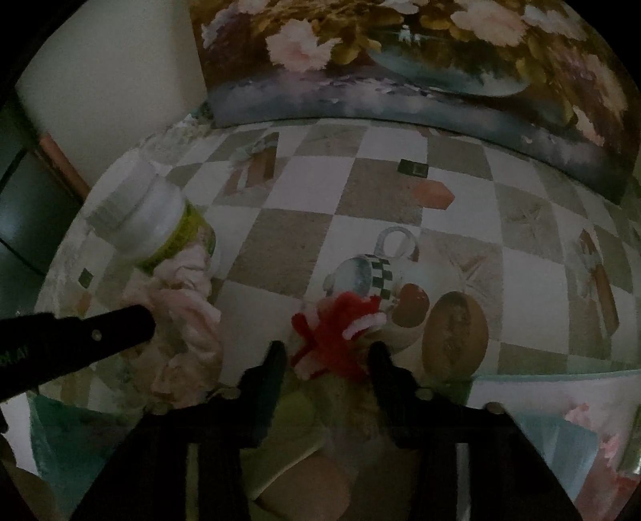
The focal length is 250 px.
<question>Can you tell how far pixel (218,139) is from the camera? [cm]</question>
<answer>26.9 centimeters.</answer>
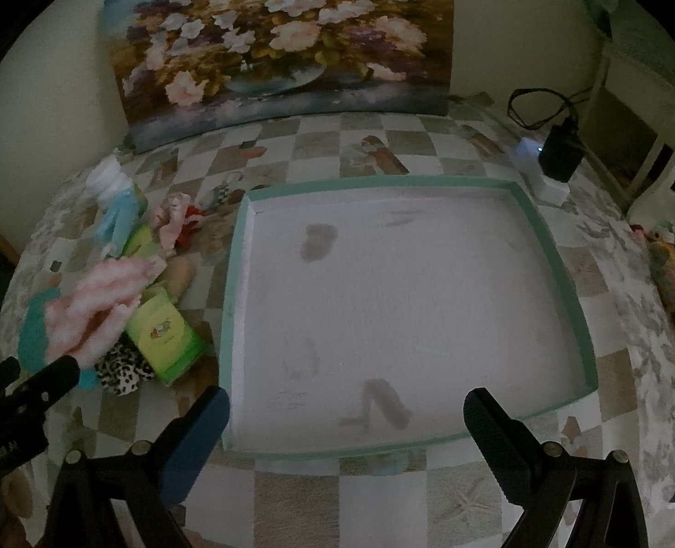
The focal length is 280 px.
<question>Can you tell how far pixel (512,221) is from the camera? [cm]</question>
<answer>25.7 centimeters.</answer>
